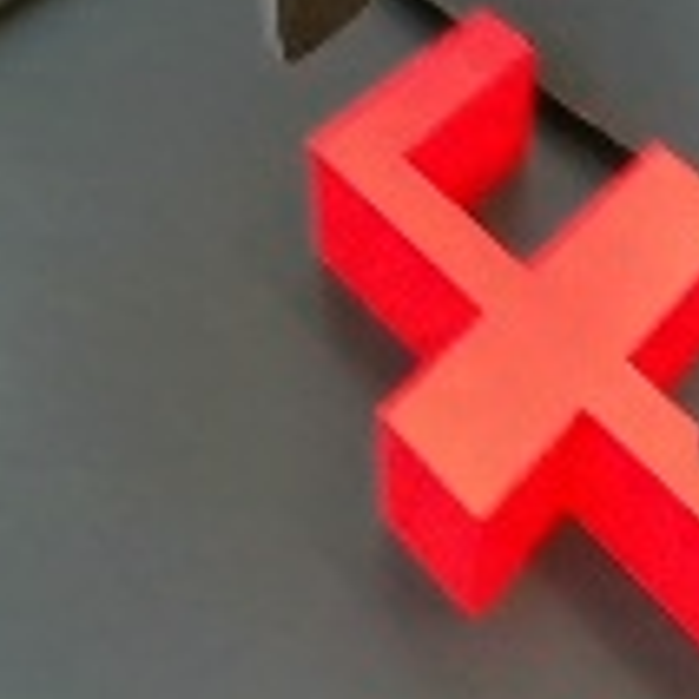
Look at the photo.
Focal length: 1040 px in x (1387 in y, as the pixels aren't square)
The spot at pixel (695, 372) lies at roughly 10.3 in from the camera.
The spot at pixel (563, 603) lies at roughly 9.3 in from the camera.
The spot at pixel (544, 148) lies at roughly 12.4 in from the camera.
